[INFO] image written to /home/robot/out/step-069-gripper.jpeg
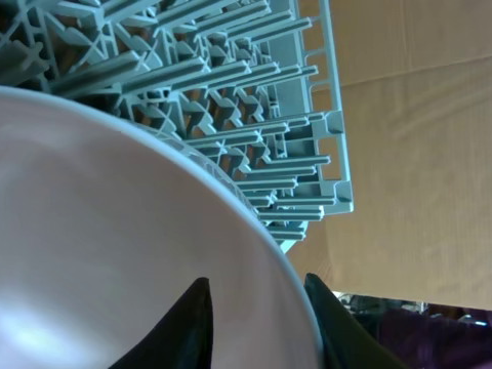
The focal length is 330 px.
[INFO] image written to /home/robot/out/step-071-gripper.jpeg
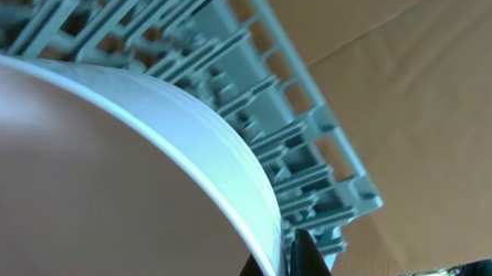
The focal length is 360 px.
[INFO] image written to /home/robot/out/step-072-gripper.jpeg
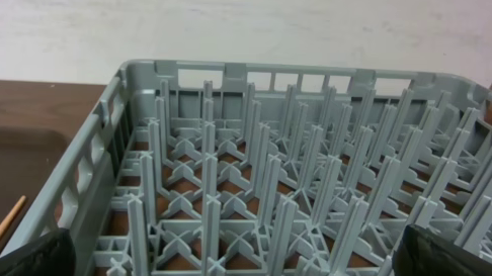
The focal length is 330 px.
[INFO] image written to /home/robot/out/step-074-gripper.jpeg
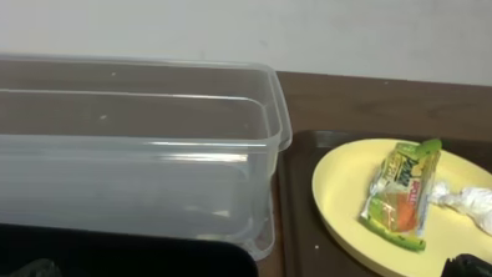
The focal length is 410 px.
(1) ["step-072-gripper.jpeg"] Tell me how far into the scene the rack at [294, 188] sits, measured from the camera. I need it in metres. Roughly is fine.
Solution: Approximately 0.37 m.
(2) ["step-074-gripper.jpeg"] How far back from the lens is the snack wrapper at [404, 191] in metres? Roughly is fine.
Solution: About 0.37 m from the camera.
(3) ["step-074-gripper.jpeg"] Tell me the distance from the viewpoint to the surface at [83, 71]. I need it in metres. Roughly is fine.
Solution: About 0.36 m from the camera.
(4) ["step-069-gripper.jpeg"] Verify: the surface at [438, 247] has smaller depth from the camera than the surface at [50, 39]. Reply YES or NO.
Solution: NO
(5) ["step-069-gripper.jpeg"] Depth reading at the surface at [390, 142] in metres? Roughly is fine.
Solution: It's 0.57 m away.
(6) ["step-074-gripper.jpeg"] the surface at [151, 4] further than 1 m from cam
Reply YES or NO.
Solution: NO
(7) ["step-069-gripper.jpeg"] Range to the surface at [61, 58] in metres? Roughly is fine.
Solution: The depth is 0.21 m.
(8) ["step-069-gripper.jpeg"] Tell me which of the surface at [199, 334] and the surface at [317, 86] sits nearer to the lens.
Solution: Closer: the surface at [199, 334]
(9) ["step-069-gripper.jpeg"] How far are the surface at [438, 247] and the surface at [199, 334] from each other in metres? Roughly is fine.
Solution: Approximately 0.61 m.
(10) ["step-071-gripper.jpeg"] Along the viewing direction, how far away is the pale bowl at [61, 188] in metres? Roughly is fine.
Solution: 0.14 m or so.
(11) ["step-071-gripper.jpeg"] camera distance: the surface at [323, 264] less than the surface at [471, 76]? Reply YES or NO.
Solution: YES
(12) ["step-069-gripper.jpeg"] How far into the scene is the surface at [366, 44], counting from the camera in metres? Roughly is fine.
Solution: 0.55 m or so.
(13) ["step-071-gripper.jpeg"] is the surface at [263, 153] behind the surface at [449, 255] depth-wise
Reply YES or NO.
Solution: NO
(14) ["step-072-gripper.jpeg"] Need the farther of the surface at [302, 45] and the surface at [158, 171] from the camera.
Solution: the surface at [302, 45]
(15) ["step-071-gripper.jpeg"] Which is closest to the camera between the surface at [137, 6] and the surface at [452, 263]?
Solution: The surface at [137, 6] is closer.
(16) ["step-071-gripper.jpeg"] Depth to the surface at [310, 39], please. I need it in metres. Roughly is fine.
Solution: The surface at [310, 39] sits about 0.54 m away.
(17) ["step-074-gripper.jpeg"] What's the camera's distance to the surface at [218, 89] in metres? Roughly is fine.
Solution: Around 0.37 m.
